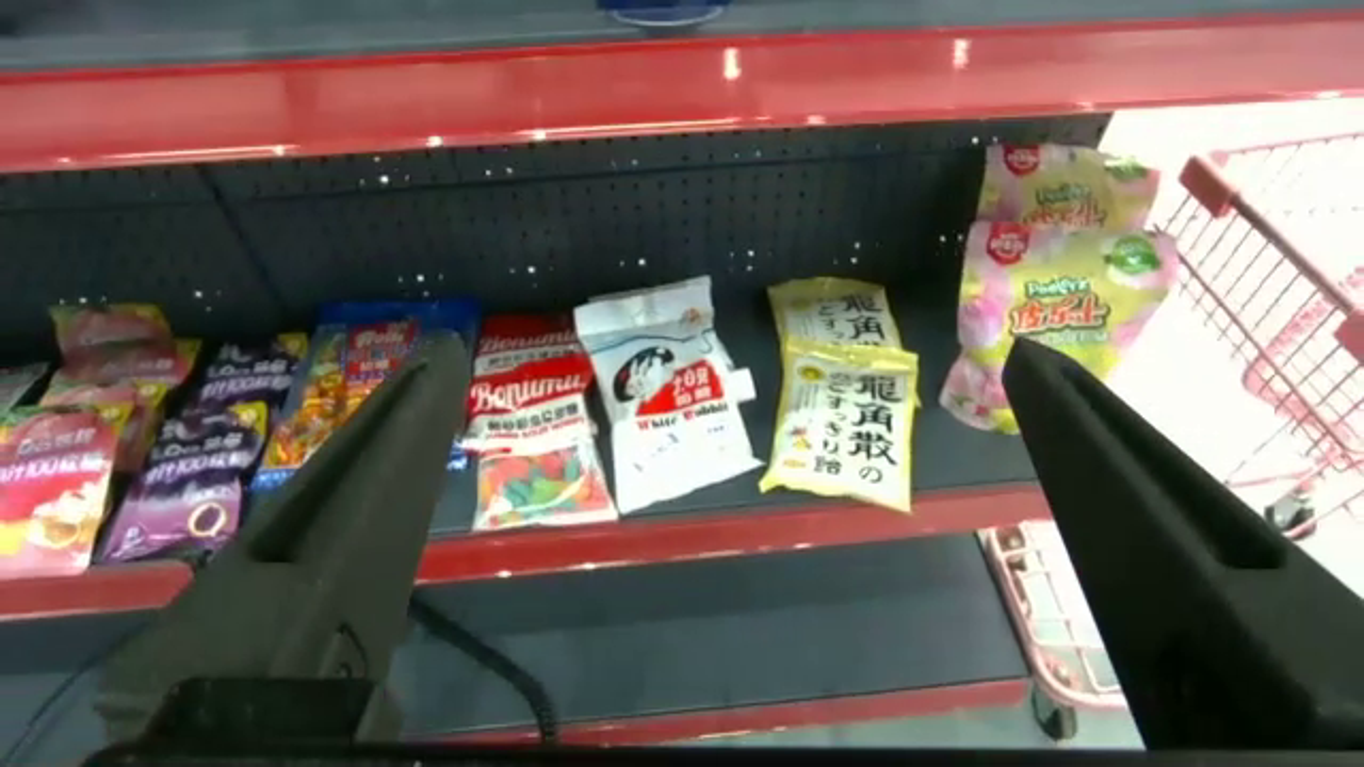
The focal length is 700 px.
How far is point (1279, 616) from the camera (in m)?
0.070
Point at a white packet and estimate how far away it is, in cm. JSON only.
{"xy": [661, 395], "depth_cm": 66.5}
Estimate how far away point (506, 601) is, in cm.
97.4
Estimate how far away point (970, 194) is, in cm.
74.9
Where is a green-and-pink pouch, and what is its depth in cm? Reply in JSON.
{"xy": [1053, 267], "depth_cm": 59.4}
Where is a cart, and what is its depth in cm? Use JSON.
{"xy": [1279, 384], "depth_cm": 59.8}
